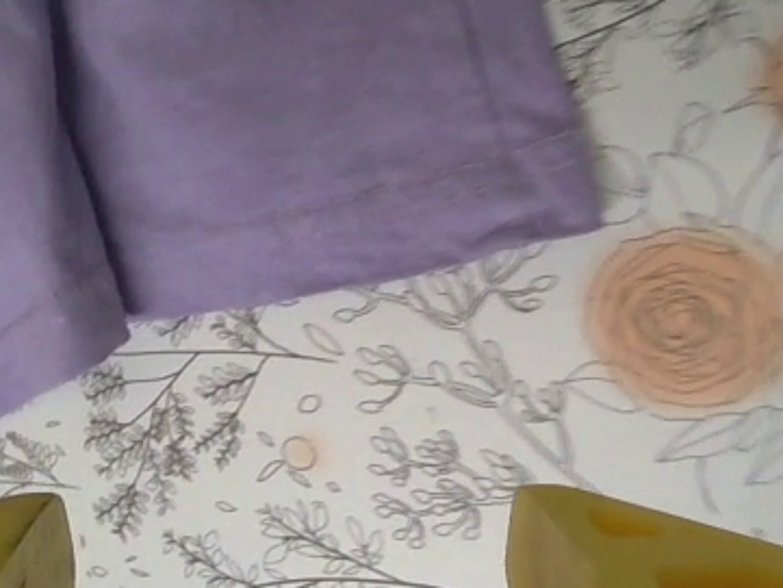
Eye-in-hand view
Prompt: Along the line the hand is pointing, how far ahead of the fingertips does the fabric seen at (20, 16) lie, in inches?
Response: 6.5 inches

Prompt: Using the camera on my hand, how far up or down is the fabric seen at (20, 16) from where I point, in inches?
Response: up: 0.8 inches

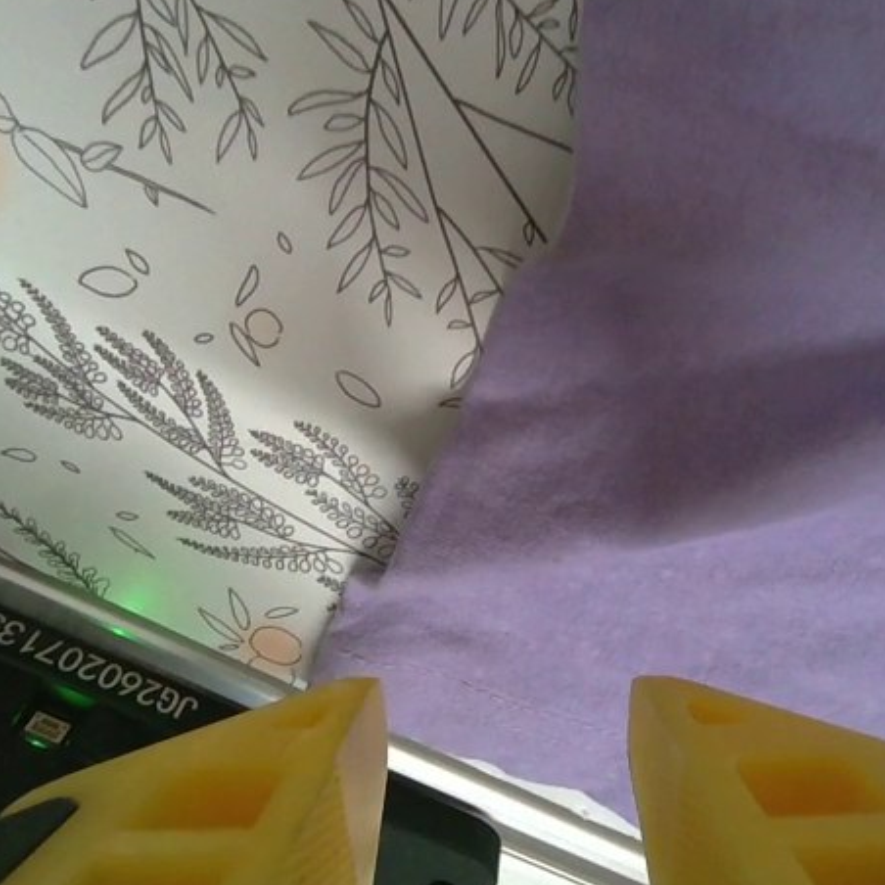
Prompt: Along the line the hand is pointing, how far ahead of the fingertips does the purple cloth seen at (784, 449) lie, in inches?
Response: 1.3 inches

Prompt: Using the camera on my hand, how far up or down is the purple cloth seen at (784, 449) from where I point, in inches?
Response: up: 0.8 inches

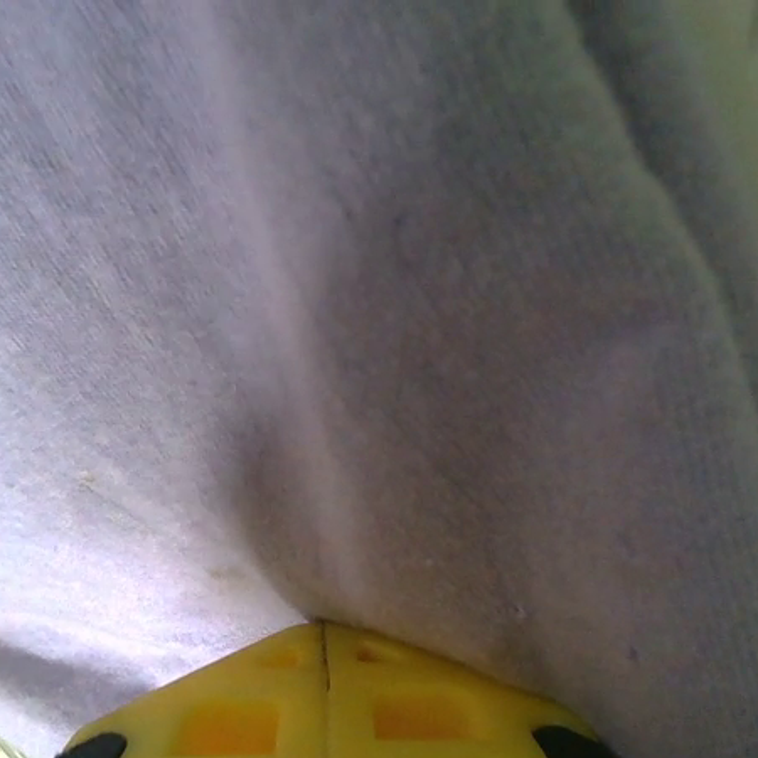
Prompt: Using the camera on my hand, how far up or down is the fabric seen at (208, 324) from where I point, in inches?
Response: up: 1.9 inches

